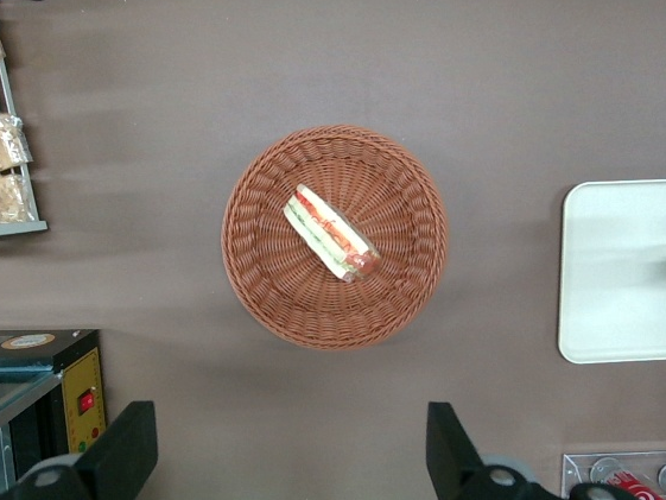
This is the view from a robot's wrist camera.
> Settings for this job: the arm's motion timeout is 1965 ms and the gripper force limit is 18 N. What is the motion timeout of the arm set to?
1965 ms
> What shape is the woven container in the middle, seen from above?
Round
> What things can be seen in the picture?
A wrapped sandwich, a wicker basket, a pale tray, a black and yellow machine, a rack with wrapped packages, red cans in a clear container and dark gripper fingers.
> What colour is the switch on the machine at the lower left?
Red
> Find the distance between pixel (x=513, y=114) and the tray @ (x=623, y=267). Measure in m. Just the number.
0.263
